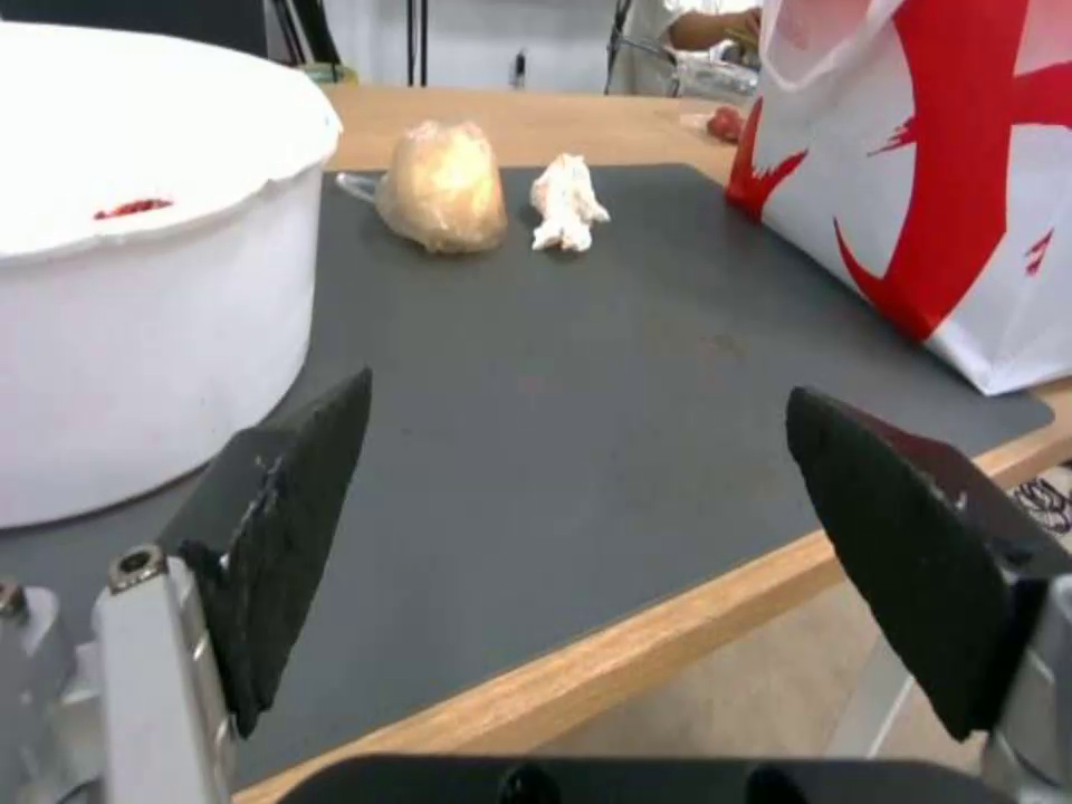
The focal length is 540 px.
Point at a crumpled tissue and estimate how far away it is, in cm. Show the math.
Pixel: (568, 203)
Opposite edges: (531, 205), (599, 202)
Apparent size = sqrt((599 - 531)^2 + (205 - 202)^2) = 68 px
Real size: about 5.4 cm
Distance = focal length * real size / apparent size = 540 * 5.4 / 68 = 42.9 cm
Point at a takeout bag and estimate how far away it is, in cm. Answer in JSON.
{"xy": [949, 168], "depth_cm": 33.9}
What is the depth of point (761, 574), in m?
0.235
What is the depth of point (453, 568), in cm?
21.4
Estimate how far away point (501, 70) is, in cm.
310.6
